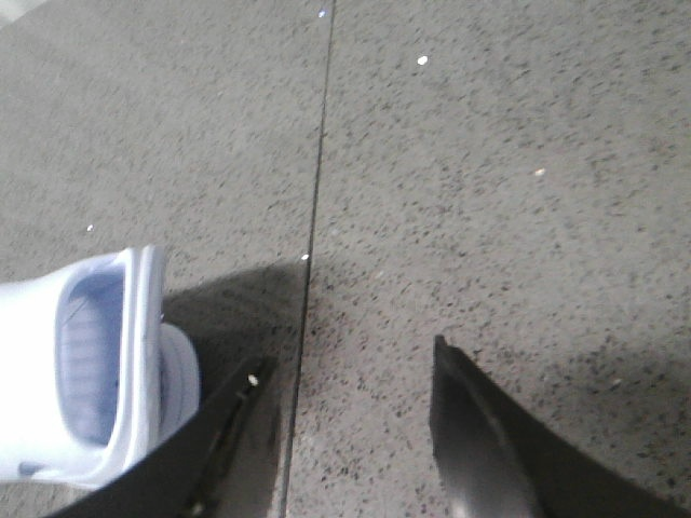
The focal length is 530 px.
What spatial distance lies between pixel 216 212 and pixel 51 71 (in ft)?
1.19

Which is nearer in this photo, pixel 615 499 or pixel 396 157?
pixel 615 499

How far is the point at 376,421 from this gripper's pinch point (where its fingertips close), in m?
0.12

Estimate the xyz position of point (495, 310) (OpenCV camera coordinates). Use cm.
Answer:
(6.4, 2.7, 22.4)

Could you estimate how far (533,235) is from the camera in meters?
0.23

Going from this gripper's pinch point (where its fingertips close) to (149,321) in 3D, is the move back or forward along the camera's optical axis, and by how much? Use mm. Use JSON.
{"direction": "forward", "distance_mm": 84}

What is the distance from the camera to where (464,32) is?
29.6cm

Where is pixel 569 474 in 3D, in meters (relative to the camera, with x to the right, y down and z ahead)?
(0.029, 0.029, 0.068)

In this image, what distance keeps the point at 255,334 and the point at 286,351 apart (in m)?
0.02

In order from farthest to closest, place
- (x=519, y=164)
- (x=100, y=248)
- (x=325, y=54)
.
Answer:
(x=100, y=248) > (x=325, y=54) > (x=519, y=164)

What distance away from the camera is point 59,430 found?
21.4 cm

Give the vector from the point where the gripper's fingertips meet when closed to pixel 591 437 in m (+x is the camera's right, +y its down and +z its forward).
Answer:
(0.084, 0.035, 0.071)

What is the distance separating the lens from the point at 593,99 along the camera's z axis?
24.0 centimetres

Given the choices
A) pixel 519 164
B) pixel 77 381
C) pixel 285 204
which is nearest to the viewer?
pixel 77 381

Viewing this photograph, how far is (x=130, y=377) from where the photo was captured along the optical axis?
0.20 meters

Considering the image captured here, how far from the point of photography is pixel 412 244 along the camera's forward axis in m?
0.26

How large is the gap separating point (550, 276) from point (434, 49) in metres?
0.15

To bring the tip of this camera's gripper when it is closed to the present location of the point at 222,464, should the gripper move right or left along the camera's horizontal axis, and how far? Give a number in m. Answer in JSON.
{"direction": "left", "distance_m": 0.020}

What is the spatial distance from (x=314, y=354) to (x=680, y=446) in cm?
15.1

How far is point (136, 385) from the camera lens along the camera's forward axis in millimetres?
201

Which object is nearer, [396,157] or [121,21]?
[396,157]

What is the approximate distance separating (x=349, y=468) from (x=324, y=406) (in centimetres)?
3.0

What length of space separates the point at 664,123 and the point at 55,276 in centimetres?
26.5

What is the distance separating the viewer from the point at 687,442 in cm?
17.4

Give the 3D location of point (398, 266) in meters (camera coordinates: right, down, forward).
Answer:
(0.027, 0.009, 0.256)

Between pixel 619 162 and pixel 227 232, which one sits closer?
pixel 619 162

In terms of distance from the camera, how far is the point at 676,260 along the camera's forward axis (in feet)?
0.65
